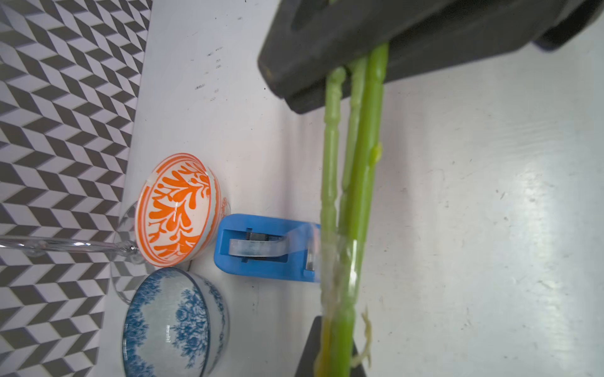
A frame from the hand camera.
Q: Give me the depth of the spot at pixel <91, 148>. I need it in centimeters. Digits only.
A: 35.9
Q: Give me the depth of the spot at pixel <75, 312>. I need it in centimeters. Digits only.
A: 32.2
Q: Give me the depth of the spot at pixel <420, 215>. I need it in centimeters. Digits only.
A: 18.9
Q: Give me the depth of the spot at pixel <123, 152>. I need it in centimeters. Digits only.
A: 39.4
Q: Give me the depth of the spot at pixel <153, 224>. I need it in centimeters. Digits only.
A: 24.8
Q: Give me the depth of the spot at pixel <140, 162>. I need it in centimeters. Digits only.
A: 36.0
